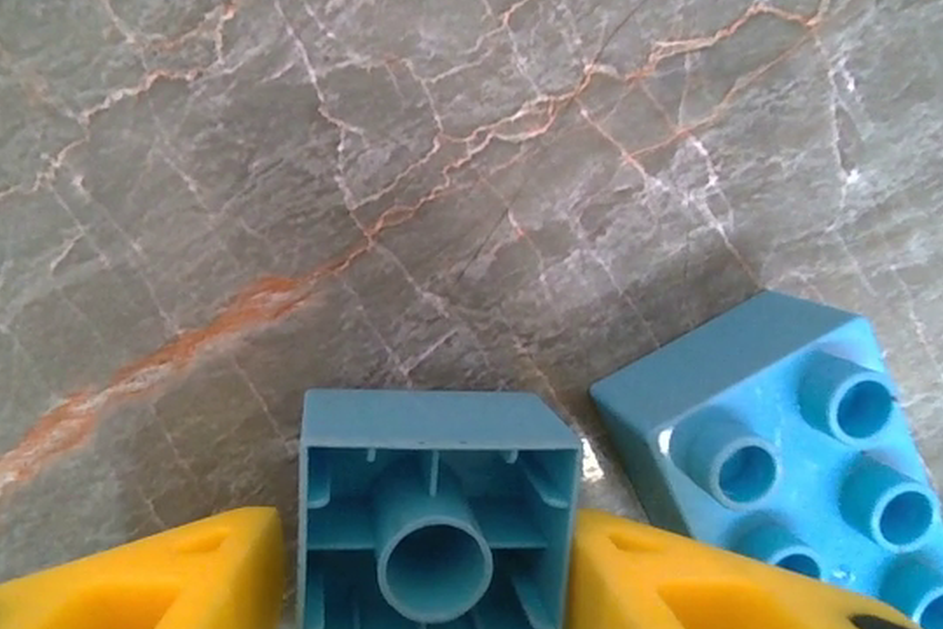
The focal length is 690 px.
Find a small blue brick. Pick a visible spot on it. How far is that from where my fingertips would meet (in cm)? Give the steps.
Where the fingertips would meet: pixel (415, 540), depth ≈ 9.4 cm
Small blue brick: pixel (437, 495), depth ≈ 8.0 cm
Ahead = object depth - fingertip depth = 8.0 - 9.4 = -1.4 cm
Right of the fingertips ≈ 0.2 cm
Down from the fingertips ≈ -1.0 cm
Straight-line distance = √(ahead² + right² + down²) = √((-1.4)² + 0.2² + (-1.0)²) = 1.7 cm
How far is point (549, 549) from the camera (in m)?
0.08
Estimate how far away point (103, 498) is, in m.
0.10
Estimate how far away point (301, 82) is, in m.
0.09
